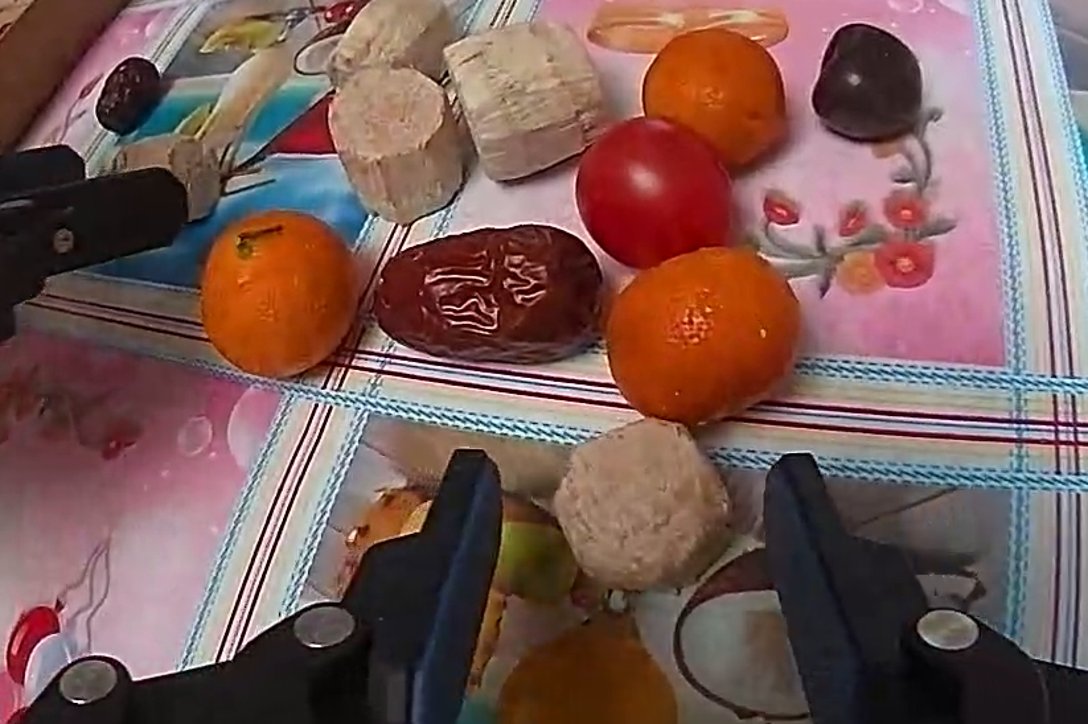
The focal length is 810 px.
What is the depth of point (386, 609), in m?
0.08
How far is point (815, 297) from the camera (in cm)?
15.8
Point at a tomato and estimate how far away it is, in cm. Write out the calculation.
Position in the image: (649, 186)
Edges: (579, 210), (724, 167)
Size in the image = √((724 − 579)² + (210 − 167)²) = 151 px
True size ≈ 2.9 cm
Depth = focal length × true size / size in the image = 810 × 2.9 / 151 = 15.6 cm
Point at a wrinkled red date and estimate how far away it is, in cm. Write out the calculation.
Position in the image: (509, 293)
Edges: (488, 229), (488, 361)
Size in the image = 361 − 229 = 132 px
True size ≈ 2.4 cm
Depth = focal length × true size / size in the image = 810 × 2.4 / 132 = 14.7 cm
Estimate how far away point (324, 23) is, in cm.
24.9
